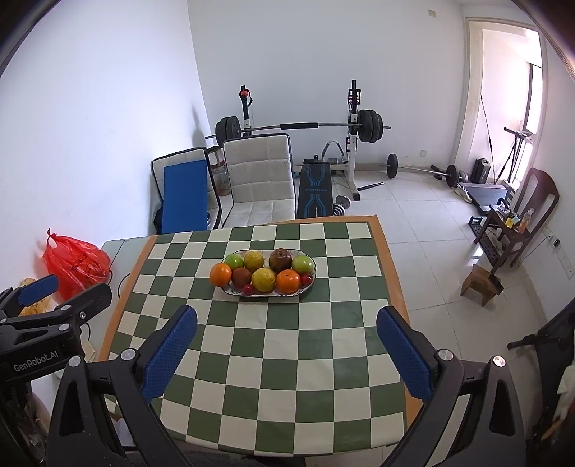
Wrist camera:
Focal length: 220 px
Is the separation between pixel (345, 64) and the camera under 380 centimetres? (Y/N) Y.
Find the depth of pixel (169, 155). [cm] 116.5 centimetres.
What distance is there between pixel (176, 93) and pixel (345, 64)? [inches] 60.8 inches.
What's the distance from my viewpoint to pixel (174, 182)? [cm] 116.8 centimetres.
